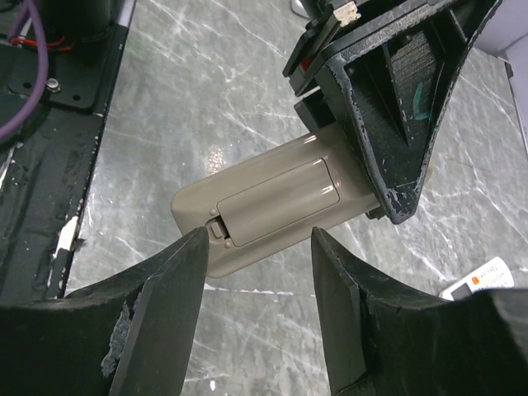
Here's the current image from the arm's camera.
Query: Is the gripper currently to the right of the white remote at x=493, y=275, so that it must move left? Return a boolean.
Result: False
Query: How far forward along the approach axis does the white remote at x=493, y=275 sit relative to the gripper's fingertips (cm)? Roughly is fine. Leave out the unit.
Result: 12
